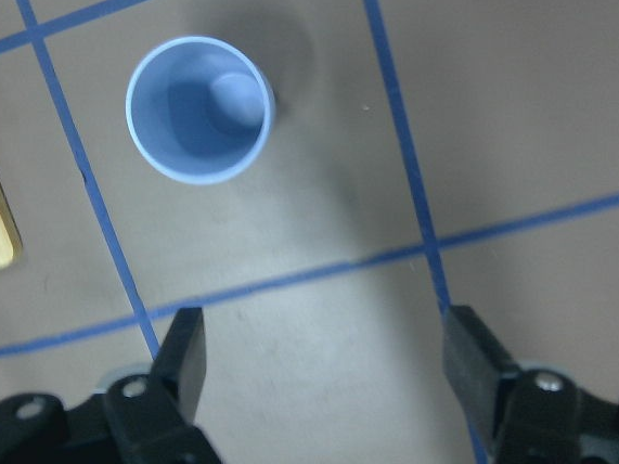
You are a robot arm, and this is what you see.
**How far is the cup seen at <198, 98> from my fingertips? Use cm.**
It measures 24.5 cm.

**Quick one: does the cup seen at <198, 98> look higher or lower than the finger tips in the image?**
The cup seen at <198, 98> is higher in the image.

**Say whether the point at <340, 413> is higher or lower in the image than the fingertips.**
In the image, the point at <340, 413> appears lower than the fingertips.

